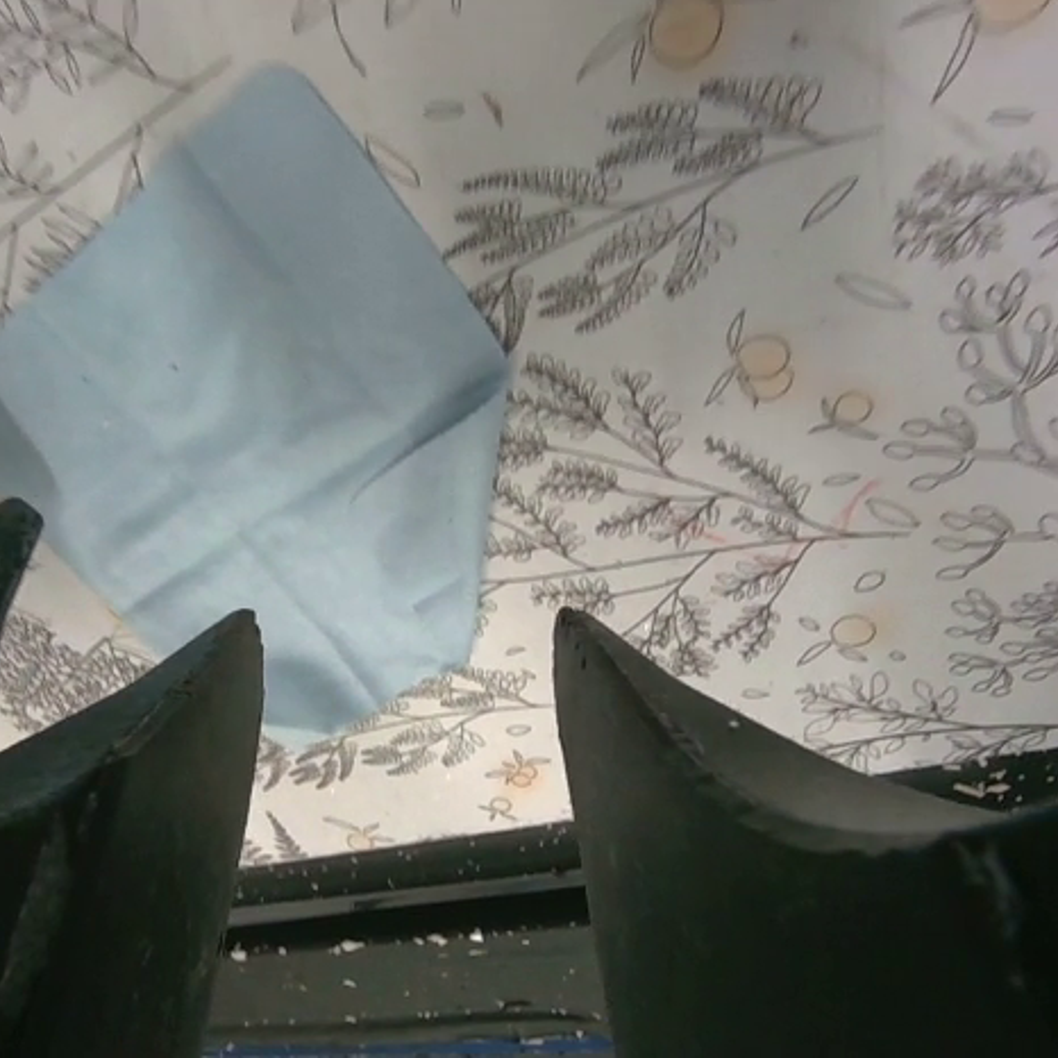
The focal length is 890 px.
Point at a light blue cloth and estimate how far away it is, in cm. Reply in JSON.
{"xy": [246, 405], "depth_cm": 20.5}
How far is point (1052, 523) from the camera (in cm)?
17.5
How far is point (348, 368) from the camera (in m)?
0.194
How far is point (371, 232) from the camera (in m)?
0.177
